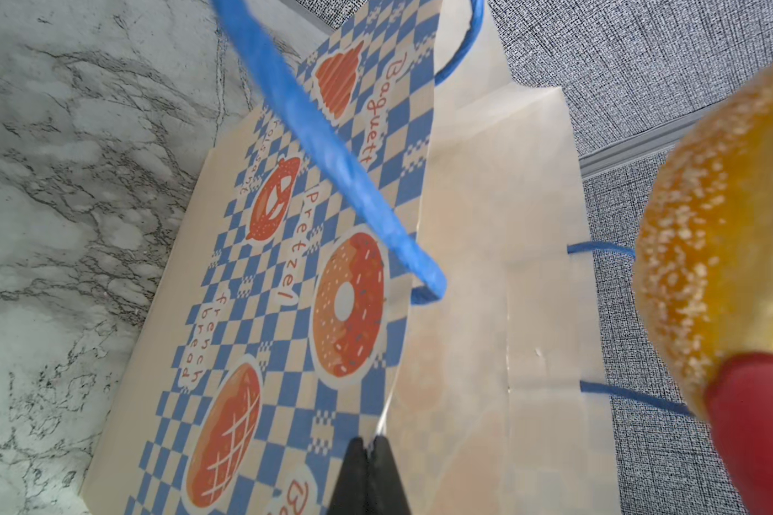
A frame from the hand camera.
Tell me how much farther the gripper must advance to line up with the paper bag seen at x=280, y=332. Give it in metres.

0.036

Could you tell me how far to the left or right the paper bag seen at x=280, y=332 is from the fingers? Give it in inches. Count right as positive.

-1.0

